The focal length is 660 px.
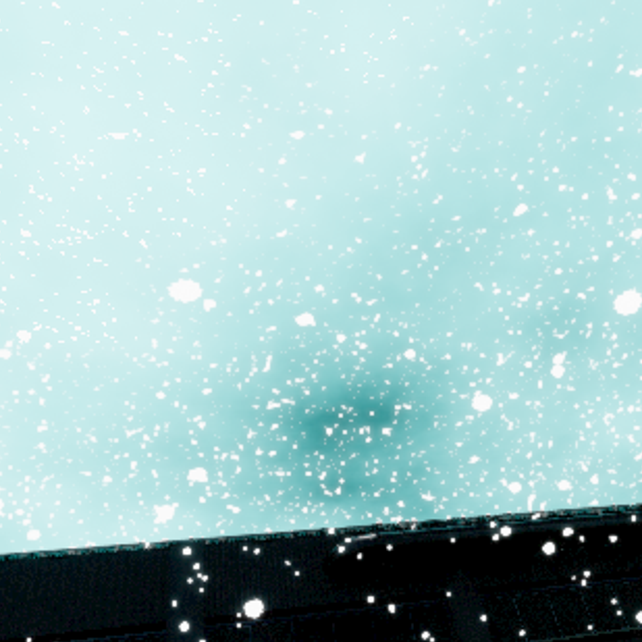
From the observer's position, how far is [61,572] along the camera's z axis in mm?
19222

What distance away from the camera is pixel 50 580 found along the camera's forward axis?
1904 cm

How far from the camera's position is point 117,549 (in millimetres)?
19706

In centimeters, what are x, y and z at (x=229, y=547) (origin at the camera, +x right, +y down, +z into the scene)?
(-261, 701, 2015)

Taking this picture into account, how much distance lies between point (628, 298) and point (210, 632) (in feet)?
60.8

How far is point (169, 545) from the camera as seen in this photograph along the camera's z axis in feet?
65.4

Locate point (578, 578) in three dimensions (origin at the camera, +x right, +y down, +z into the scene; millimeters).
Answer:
(8382, 8513, 20314)

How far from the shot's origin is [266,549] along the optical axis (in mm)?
20191

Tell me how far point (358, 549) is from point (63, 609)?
318 inches

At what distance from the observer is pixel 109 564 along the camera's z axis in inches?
767

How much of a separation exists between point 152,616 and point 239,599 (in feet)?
7.68

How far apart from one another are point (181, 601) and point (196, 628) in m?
0.88

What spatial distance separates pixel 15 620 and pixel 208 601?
4885 mm

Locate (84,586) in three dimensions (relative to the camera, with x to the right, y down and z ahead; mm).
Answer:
(-6389, 7544, 18971)

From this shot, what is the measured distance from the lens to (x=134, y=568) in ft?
63.9

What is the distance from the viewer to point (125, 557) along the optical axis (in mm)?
19670

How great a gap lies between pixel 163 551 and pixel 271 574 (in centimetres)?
322

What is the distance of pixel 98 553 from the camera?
64.6ft

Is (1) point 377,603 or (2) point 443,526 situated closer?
(1) point 377,603

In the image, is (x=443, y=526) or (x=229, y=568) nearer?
(x=229, y=568)
